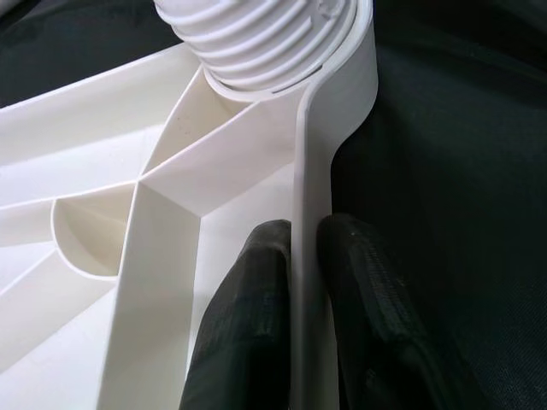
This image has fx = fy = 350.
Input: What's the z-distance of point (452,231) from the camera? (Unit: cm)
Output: 10.3 centimeters
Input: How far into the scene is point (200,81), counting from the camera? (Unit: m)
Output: 0.130 meters
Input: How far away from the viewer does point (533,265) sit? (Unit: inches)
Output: 3.6 inches
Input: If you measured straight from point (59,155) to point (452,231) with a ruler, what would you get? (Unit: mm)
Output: 217 millimeters
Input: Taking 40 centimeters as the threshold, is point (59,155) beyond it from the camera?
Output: no
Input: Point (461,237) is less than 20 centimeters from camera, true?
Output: yes
